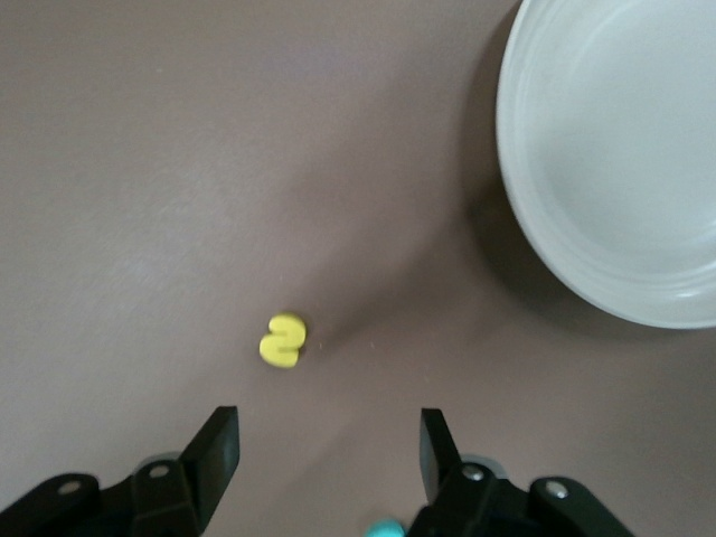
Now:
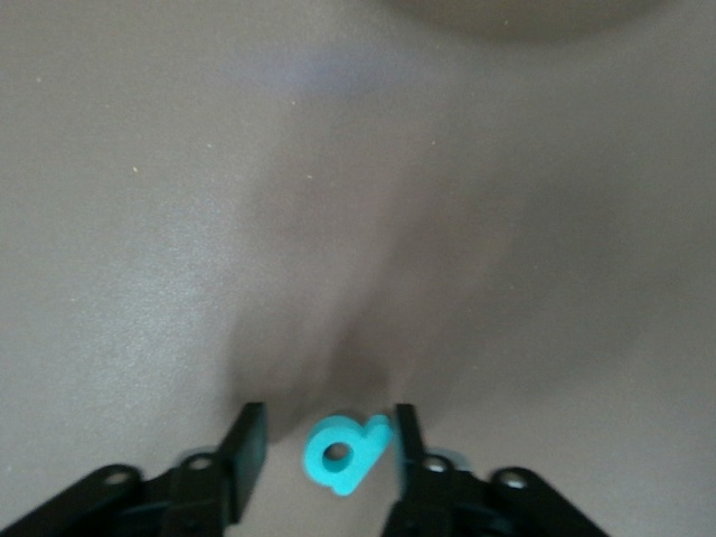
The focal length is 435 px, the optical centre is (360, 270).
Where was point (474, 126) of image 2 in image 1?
[537, 377]
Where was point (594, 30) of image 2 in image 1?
[629, 341]
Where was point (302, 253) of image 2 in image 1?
[406, 422]
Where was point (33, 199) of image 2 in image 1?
[248, 345]
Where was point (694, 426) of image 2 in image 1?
out of view
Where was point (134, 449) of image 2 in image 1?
[257, 509]
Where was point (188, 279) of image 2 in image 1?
[330, 419]
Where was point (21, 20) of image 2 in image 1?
[282, 239]
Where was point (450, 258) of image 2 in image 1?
[494, 449]
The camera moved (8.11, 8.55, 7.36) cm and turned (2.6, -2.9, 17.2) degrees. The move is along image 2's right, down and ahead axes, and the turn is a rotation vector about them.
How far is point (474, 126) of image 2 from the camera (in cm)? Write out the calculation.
Same point in image 1: (537, 377)
Lens distortion: small
With the camera's turn undone = (537, 377) rotated by (-2.6, 2.9, -17.2) degrees = (593, 338)
Disparity in y = 338 − 126 = 212 px
Pixels from centre = 338 − 270 = 68 px
Depth = (focal length × move down − pixels from centre × move ahead) ÷ disparity = (435 × 8.55 − 68 × 7.36) ÷ 212 = (3719.25 − 500.48) ÷ 212 = 3218.77 ÷ 212 = 15.2 cm
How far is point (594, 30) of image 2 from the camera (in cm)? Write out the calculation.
Same point in image 1: (629, 341)
Lens distortion: small
With the camera's turn undone = (629, 341) rotated by (-2.6, 2.9, -17.2) degrees = (674, 274)
Disparity in y = 274 − 30 = 244 px
Pixels from centre = 274 − 270 = 4 px
Depth = (focal length × move down − pixels from centre × move ahead) ÷ disparity = (435 × 8.55 − 4 × 7.36) ÷ 244 = (3719.25 − 29.44) ÷ 244 = 3689.81 ÷ 244 = 15.1 cm
